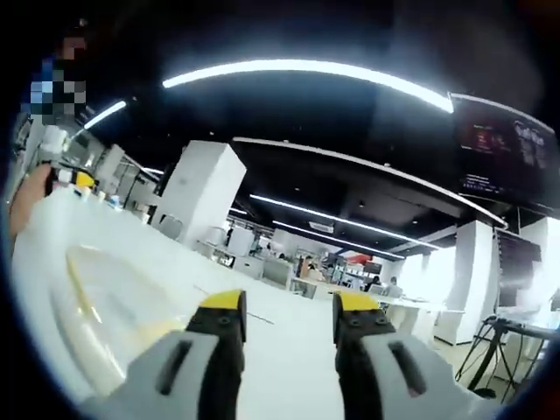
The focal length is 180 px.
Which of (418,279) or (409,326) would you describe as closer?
(409,326)

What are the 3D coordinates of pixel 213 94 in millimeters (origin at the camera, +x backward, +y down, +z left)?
(-2277, -1846, 1208)

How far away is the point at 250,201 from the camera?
514.0cm

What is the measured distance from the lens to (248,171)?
4.264m

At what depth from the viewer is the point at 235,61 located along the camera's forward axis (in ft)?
4.691

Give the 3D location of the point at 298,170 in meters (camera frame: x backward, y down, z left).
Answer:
(-3.629, -0.847, -0.160)

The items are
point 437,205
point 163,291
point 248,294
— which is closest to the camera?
point 163,291

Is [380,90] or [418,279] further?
[418,279]

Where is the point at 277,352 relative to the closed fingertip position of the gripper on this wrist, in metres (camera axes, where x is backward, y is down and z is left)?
(-0.155, 0.217, 0.037)

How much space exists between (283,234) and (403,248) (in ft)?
11.653

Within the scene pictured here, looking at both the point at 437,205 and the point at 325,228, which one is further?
the point at 325,228

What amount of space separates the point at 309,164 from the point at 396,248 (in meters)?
3.594

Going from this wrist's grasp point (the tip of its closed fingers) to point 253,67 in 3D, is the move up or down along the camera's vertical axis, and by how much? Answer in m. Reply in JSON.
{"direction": "up", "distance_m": 1.567}

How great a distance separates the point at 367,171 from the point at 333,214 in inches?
84.50

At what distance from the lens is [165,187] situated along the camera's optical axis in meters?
3.051

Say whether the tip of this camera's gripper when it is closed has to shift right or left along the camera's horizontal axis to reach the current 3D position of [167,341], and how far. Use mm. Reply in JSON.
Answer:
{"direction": "left", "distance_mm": 60}

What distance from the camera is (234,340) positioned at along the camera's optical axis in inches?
2.38

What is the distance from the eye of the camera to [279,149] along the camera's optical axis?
3.177m

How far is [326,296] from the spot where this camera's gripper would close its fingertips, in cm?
231.1

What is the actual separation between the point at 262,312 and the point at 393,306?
3116mm

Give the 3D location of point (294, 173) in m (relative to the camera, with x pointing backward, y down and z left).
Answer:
(-3.792, -0.809, -0.075)

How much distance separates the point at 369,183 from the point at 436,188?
1262 mm

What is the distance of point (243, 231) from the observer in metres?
2.665

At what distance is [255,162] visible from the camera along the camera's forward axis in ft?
12.497

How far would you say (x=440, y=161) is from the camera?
2055 mm

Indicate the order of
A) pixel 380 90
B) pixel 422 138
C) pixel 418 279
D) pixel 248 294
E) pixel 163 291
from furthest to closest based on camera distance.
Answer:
1. pixel 418 279
2. pixel 422 138
3. pixel 380 90
4. pixel 248 294
5. pixel 163 291

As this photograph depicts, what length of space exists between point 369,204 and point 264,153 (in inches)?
98.93
